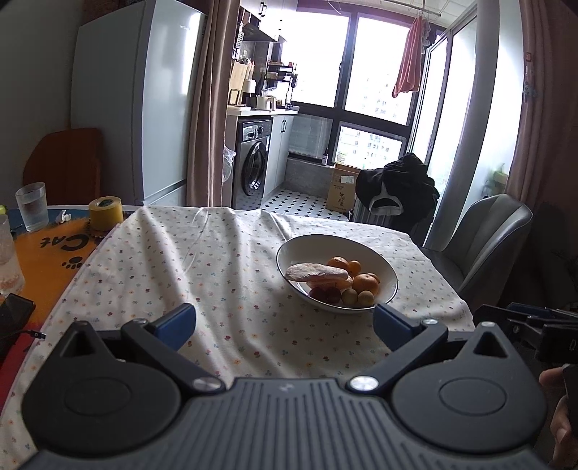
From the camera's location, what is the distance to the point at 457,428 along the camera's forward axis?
3.7cm

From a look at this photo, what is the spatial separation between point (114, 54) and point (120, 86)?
0.528 feet

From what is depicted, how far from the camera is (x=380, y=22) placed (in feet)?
6.474

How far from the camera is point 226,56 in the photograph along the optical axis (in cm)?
108.7

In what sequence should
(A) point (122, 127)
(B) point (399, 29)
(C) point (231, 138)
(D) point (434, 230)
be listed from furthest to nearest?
1. (B) point (399, 29)
2. (C) point (231, 138)
3. (D) point (434, 230)
4. (A) point (122, 127)

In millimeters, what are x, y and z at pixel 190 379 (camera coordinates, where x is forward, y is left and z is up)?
(59, 24, -36)

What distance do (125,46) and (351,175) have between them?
2172 millimetres

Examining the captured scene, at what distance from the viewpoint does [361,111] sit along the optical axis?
2525 mm

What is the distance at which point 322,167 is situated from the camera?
2.784m

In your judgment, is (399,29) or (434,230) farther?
(399,29)

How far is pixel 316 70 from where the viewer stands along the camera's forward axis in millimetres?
2492

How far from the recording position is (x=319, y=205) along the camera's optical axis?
2709mm

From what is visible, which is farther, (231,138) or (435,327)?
(231,138)

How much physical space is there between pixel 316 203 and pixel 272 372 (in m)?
2.557

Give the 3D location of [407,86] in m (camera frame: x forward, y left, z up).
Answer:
(1.711, -0.974, 1.225)

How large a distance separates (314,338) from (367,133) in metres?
2.795

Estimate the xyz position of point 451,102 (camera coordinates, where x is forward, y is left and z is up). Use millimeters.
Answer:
(1417, -1158, 967)

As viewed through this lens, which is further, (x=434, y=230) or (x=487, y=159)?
(x=434, y=230)

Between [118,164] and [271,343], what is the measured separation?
0.997m

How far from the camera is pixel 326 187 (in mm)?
2853

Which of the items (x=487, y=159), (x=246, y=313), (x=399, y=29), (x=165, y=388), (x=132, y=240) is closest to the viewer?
(x=165, y=388)

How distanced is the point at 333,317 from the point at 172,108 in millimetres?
1064

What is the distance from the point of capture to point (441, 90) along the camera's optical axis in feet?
5.026
